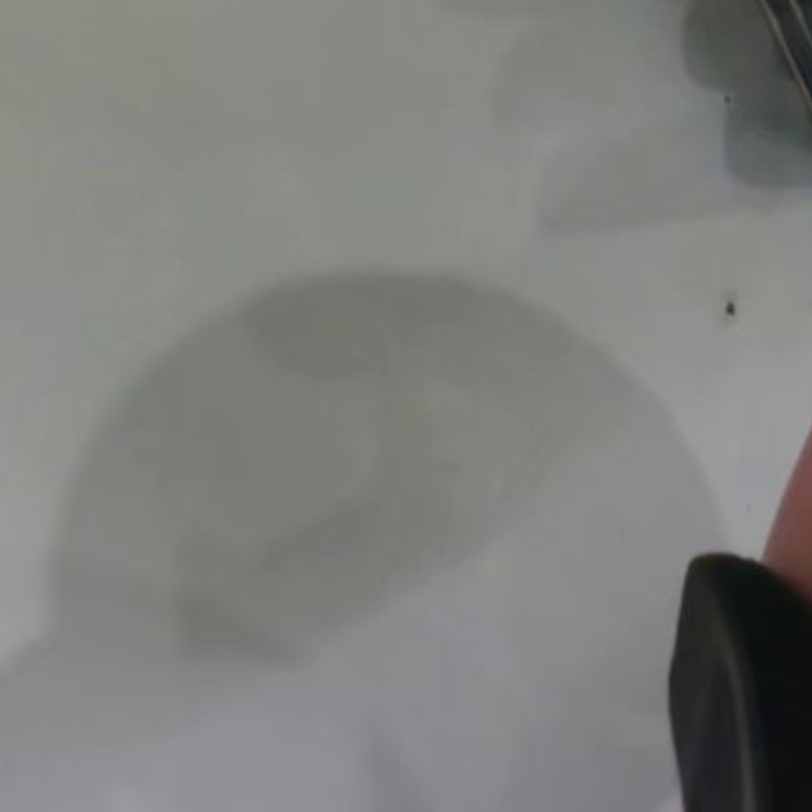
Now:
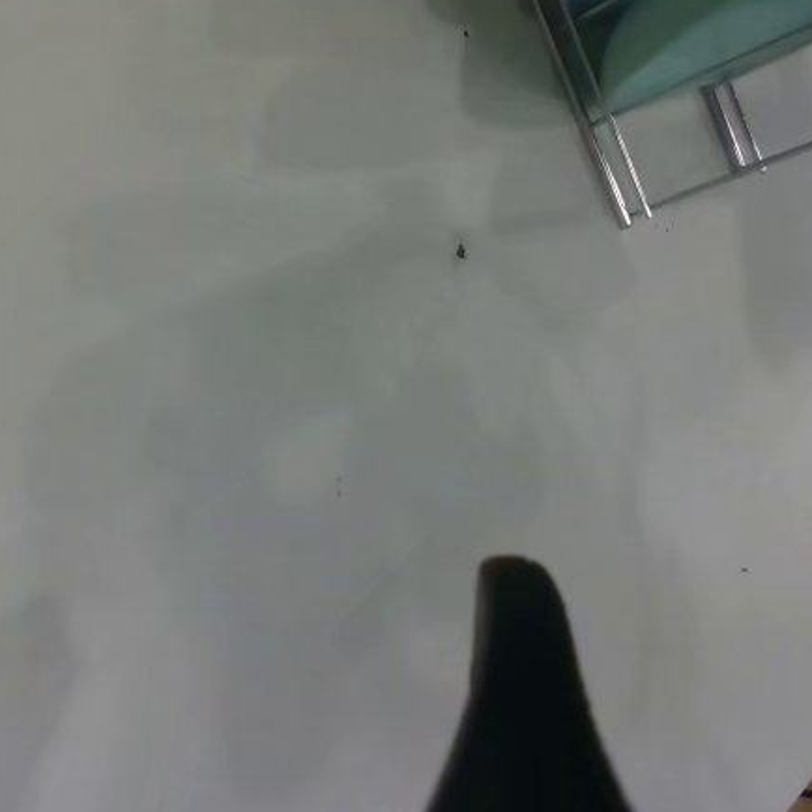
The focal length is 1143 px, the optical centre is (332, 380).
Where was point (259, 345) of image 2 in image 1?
[537, 403]
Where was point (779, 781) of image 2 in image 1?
out of view
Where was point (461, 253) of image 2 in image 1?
[730, 310]
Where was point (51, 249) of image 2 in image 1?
[352, 316]
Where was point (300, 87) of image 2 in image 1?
[569, 157]
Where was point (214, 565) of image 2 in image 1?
[502, 615]
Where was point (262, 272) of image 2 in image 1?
[539, 333]
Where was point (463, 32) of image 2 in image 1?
[722, 97]
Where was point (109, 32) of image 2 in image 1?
[399, 117]
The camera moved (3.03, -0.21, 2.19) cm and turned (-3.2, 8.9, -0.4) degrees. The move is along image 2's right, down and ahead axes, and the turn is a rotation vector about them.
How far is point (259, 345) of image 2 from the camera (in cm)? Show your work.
In image 1: (537, 403)
Lens distortion: small
Corrected for the turn = (537, 403) rotated by (3.2, -8.9, 0.4) degrees = (357, 340)
Shift in x = 357 - 259 = 98 px
Pixels from centre = 357 - 332 = 25 px
Depth = (focal length × move right - pixels from centre × move ahead) / shift = (1143 × 3.03 - 25 × 2.19) / 98 = (3463.29 - 54.75) / 98 = 3408.54 / 98 = 34.8 cm
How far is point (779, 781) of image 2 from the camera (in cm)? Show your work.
In image 1: out of view, so can't triangulate
Depth by eye ≈ 46.0 cm
